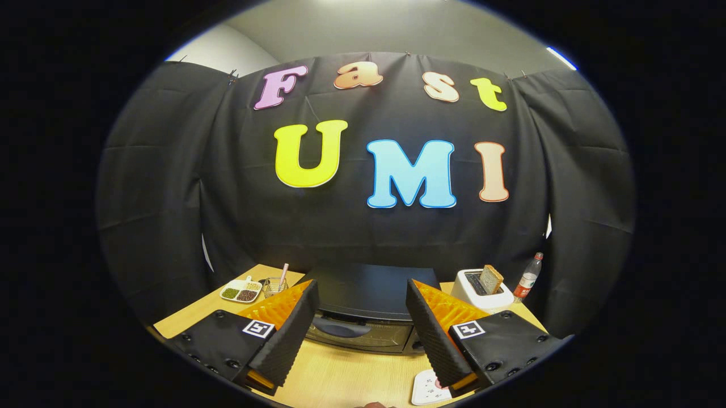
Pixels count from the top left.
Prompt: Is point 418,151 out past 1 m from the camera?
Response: no

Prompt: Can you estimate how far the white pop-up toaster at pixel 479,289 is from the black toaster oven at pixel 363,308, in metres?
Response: 0.298

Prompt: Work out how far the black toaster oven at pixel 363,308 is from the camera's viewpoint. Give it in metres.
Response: 0.287

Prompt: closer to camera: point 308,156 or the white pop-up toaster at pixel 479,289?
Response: white pop-up toaster at pixel 479,289

